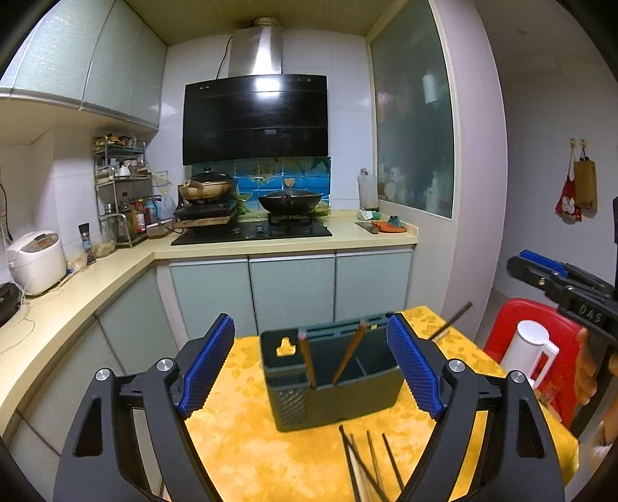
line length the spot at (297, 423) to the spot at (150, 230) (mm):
1194
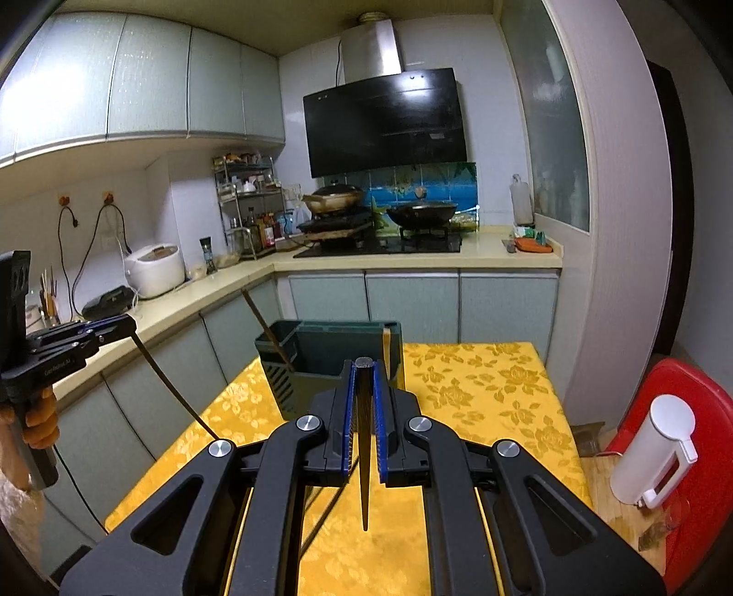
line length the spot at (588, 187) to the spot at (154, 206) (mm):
1794
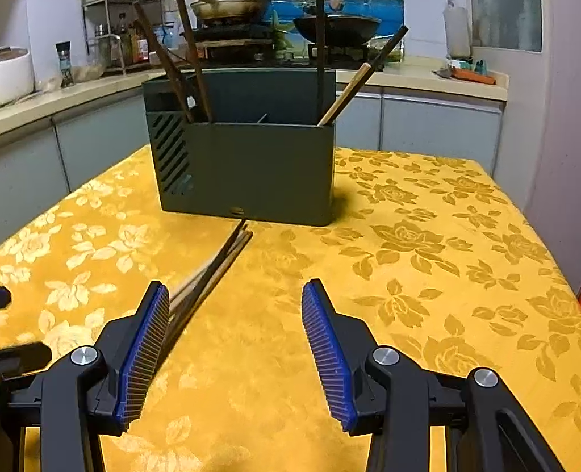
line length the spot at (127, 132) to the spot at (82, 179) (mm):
253
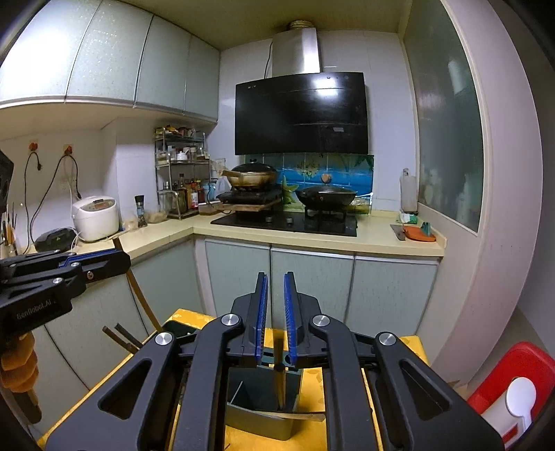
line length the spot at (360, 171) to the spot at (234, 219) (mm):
802
